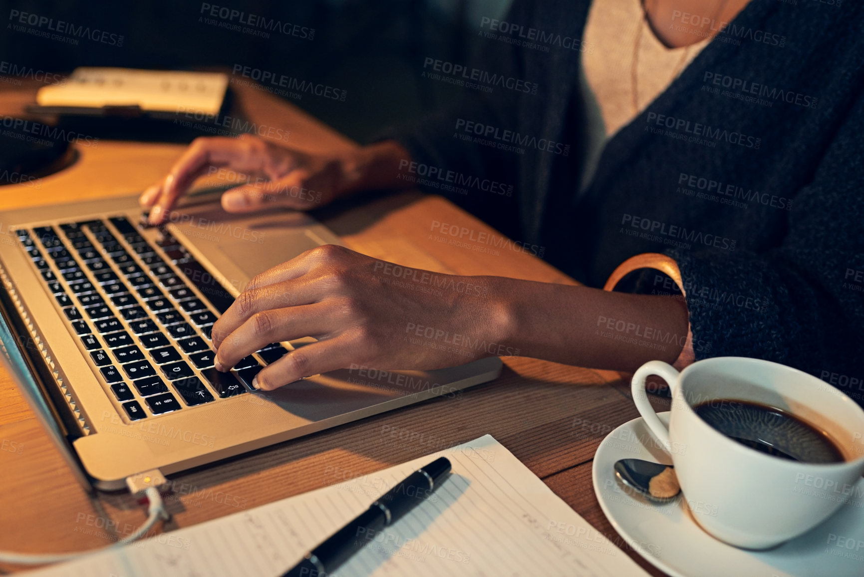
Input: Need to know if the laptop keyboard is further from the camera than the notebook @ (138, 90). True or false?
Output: false
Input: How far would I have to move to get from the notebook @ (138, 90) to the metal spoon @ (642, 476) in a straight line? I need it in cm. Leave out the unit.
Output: 79.3
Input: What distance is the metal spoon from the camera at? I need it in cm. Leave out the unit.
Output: 61.7
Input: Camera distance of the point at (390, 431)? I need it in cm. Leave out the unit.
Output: 65.5
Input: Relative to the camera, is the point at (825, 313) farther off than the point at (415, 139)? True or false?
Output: false
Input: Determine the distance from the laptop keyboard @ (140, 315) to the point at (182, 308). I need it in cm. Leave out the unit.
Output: 3.2
